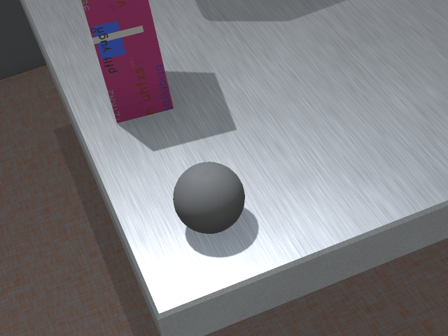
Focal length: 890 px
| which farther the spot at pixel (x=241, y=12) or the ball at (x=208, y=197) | The spot at pixel (x=241, y=12) |
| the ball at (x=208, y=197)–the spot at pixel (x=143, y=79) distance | 13.0 centimetres |
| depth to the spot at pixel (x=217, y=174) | 47.9 centimetres |
